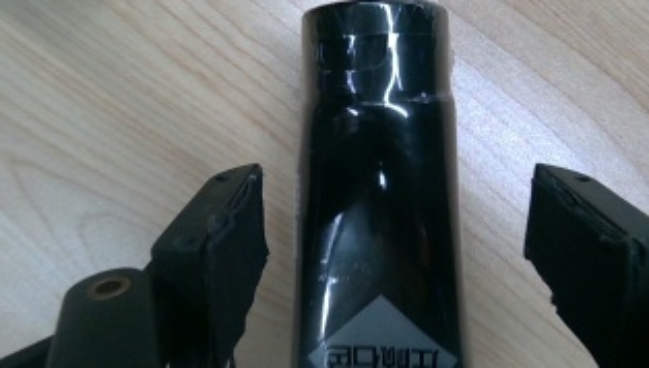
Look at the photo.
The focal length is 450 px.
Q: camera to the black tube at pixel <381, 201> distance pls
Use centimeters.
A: 10 cm.
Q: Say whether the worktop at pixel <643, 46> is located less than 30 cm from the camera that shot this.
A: yes
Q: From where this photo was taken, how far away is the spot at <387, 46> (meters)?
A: Somewhere near 0.10 m.
